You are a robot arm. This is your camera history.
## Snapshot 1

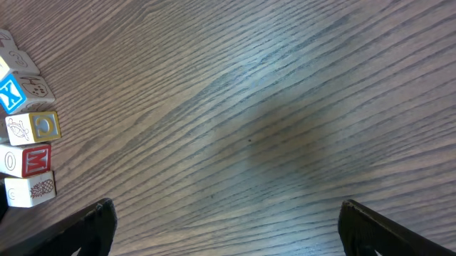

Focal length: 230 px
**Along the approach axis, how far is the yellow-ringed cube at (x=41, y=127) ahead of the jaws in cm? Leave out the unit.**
13.7

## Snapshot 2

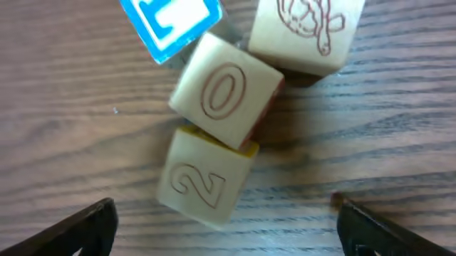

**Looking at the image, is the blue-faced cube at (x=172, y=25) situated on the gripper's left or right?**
left

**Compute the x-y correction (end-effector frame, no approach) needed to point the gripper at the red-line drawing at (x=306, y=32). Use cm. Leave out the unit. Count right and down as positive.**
[2.5, -6.8]

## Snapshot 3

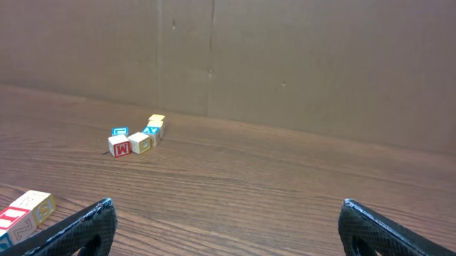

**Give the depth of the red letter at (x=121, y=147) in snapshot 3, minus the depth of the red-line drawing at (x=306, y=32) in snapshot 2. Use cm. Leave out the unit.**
36.7

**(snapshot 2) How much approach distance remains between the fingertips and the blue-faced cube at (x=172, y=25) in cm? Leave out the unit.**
1.5

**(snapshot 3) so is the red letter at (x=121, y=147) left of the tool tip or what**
Yes.

